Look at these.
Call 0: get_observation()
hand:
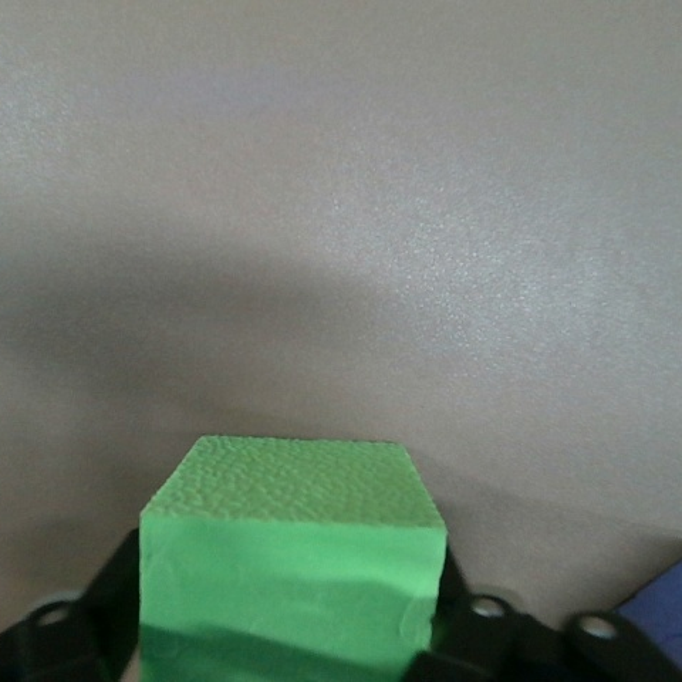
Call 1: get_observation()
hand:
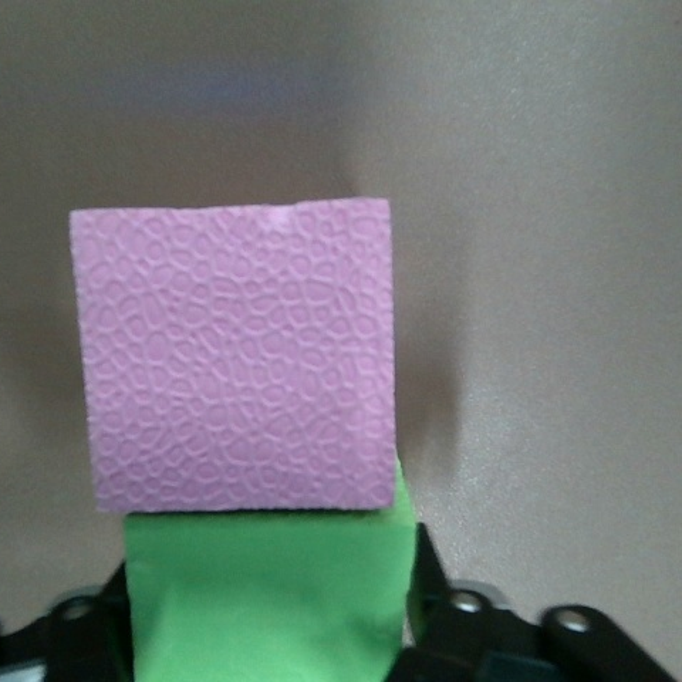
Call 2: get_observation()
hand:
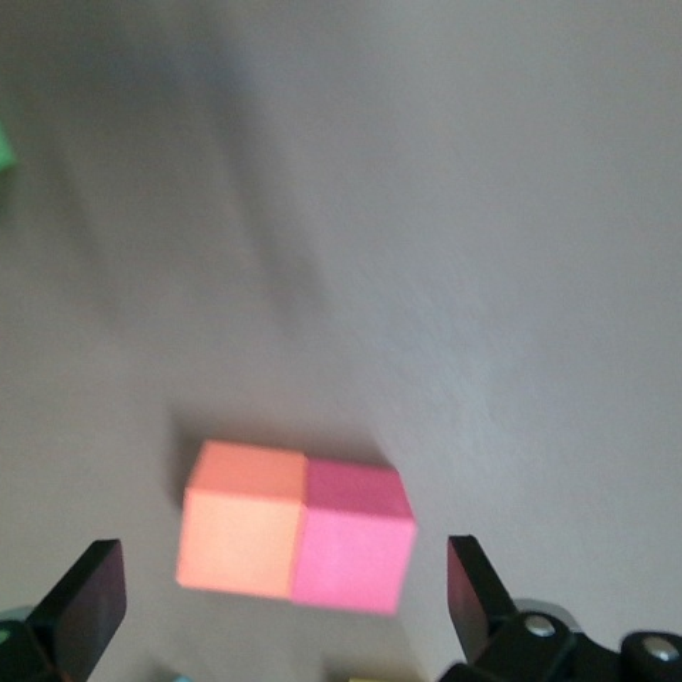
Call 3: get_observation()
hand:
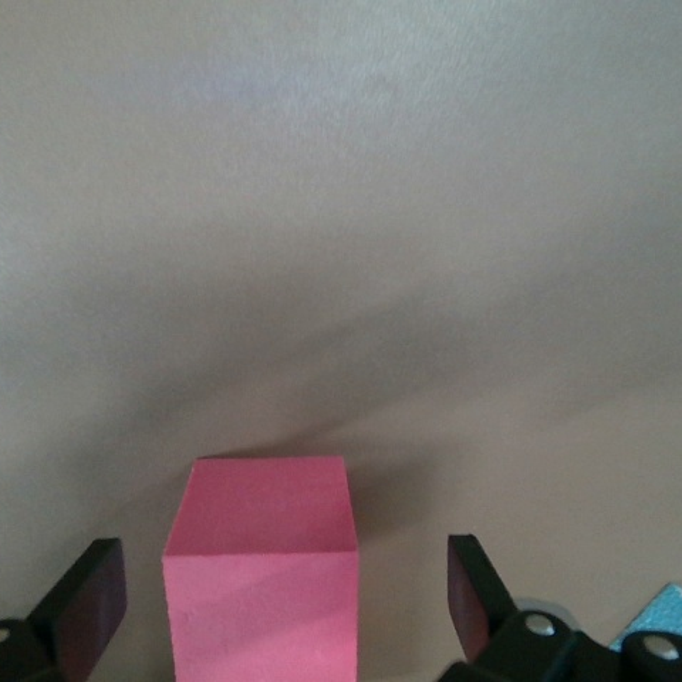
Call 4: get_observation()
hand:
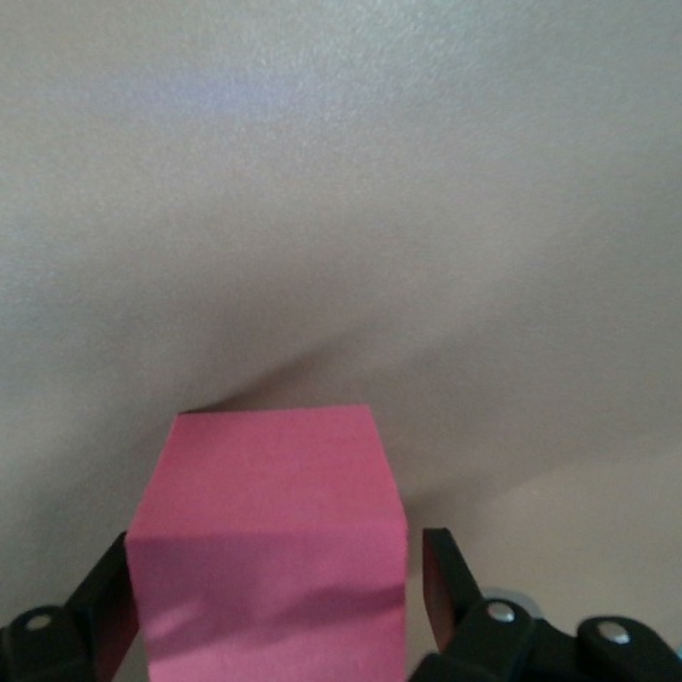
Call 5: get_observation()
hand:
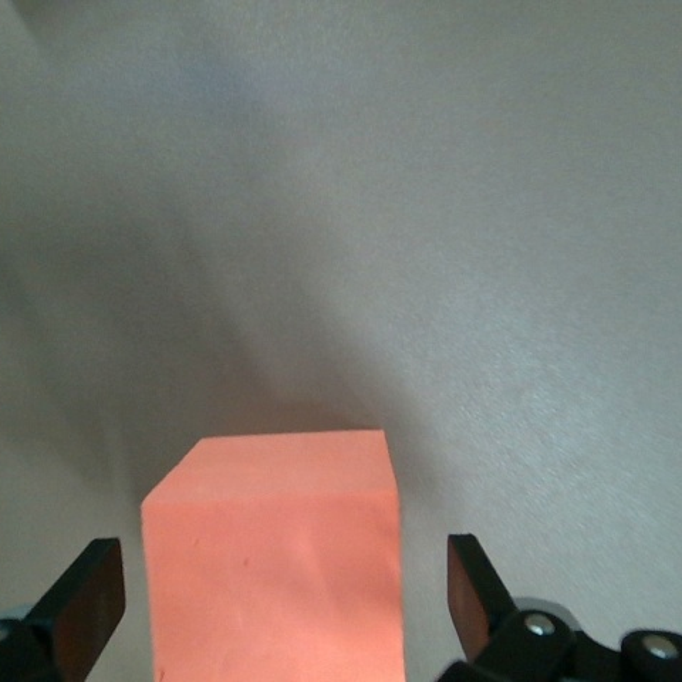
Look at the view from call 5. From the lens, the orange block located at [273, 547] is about 12.8 cm away.
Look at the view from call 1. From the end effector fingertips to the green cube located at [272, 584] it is 5.6 cm.
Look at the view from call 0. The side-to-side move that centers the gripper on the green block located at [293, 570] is 0.5 cm right.
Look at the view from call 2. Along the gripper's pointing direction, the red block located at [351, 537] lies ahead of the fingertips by 12.4 cm.
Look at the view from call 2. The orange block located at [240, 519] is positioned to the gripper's left.
